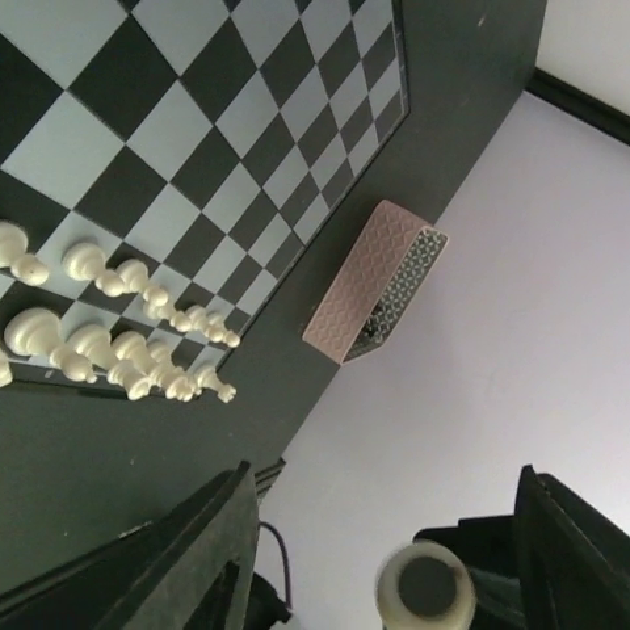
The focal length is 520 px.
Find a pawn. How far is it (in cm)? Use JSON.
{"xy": [85, 259], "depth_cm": 20.0}
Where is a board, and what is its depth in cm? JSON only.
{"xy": [188, 137], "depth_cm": 21.5}
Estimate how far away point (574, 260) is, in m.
0.78
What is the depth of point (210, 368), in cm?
35.4
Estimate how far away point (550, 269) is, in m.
0.78
